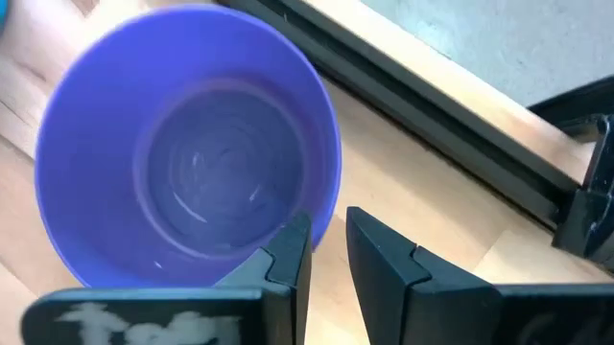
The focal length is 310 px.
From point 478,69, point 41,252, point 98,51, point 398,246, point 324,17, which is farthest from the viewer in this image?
point 478,69

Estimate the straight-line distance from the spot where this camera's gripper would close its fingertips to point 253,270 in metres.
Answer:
0.050

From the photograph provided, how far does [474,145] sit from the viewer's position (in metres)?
0.137

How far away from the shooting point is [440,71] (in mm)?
150

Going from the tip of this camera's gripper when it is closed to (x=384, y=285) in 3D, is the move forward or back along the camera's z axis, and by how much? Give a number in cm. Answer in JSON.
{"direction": "back", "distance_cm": 3.6}

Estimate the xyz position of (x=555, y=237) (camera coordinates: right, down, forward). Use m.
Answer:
(0.101, 0.027, 0.126)

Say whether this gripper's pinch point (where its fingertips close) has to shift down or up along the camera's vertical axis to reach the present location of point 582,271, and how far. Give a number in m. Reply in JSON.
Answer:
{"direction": "down", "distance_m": 0.027}

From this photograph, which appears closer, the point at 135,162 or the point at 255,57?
the point at 255,57

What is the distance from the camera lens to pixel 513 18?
96.9cm

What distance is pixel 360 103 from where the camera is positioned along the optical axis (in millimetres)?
158

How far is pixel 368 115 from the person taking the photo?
0.515 ft

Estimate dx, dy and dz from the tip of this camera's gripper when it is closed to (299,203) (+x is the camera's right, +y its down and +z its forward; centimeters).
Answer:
(-1.4, -0.3, 4.6)

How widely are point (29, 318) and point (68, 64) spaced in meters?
0.190

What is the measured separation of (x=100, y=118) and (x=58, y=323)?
5.06 inches

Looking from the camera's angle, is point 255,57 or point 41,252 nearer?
point 255,57

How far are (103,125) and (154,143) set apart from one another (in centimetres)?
2.7

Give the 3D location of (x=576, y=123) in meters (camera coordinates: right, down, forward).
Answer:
(0.122, -0.022, 0.140)

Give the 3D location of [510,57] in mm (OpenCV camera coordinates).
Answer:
(631, -351, 958)

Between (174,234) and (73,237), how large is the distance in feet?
0.144

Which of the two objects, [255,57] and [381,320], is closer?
[381,320]

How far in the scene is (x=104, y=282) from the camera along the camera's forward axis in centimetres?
12.3

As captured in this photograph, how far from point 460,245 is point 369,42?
104 mm

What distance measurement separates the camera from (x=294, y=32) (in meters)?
0.152

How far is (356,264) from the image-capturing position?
0.313 feet

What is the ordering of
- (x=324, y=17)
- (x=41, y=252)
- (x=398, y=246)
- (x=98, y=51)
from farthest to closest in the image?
1. (x=41, y=252)
2. (x=324, y=17)
3. (x=98, y=51)
4. (x=398, y=246)

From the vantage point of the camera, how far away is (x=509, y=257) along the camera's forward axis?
0.477ft

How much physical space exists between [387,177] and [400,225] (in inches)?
0.95
